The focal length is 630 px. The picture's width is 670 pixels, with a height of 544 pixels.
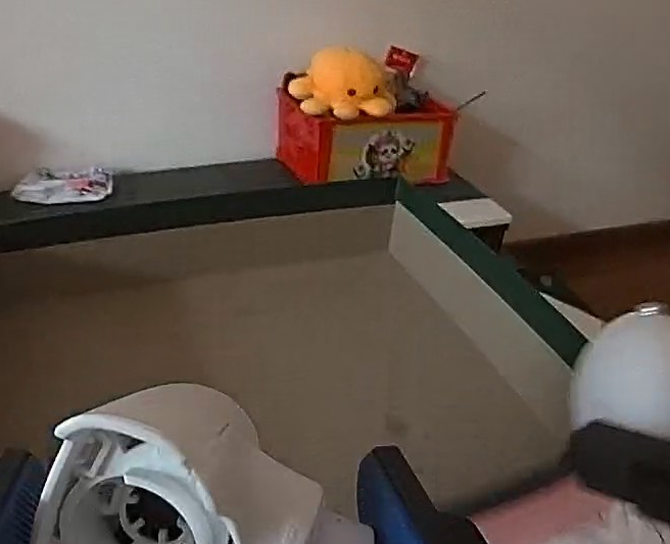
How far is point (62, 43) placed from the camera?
105.4 cm

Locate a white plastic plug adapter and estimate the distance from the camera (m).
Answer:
(169, 542), 0.101 m

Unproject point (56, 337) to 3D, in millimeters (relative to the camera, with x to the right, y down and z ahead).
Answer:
(-148, 35, 311)

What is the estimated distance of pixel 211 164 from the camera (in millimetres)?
1307

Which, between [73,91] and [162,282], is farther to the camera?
[73,91]

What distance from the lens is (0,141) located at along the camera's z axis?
1.087 m

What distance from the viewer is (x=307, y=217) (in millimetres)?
391

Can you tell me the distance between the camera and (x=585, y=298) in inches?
71.72

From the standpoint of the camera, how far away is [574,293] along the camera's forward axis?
6.012 ft

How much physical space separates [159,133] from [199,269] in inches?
37.42

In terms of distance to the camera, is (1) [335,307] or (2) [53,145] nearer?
(1) [335,307]

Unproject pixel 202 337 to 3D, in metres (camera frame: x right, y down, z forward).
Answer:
(-0.071, 0.035, 0.331)

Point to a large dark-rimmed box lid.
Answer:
(169, 216)

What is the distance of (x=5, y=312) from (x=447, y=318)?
0.849ft

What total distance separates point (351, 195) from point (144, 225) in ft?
0.433

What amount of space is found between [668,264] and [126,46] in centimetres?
195.9

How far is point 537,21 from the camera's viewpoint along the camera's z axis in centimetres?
151.7

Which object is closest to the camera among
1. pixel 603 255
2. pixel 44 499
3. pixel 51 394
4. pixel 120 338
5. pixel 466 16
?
pixel 44 499

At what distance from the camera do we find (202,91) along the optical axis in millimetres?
1233
